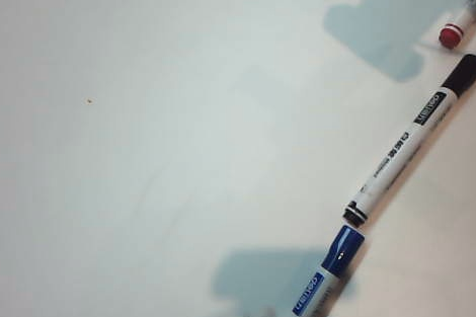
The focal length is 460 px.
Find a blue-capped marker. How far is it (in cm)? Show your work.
Position in the image: (306, 313)
Endpoints: (307, 284), (329, 298)
Span in the image = √((329 - 307)² + (298 - 284)²) = 26 px
Real span ≈ 1.7 cm
Depth = focal length × real span / span in the image = 460 × 1.7 / 26 = 30.1 cm
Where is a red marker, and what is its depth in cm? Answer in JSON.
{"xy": [452, 32], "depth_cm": 32.8}
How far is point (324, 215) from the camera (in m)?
0.315
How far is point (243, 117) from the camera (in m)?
0.345
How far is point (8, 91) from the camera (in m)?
0.379
